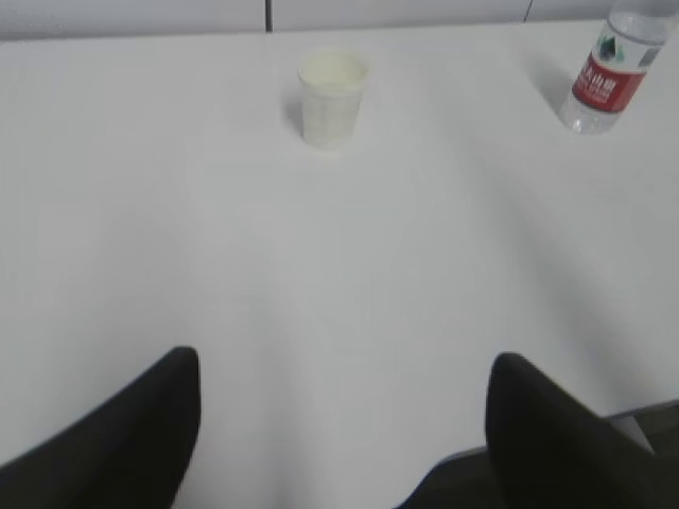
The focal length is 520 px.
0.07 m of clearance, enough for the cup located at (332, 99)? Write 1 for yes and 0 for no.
1
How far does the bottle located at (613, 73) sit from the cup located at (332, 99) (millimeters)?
285 mm
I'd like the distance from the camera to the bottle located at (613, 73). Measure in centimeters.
52.3 cm
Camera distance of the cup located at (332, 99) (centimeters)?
47.5 cm
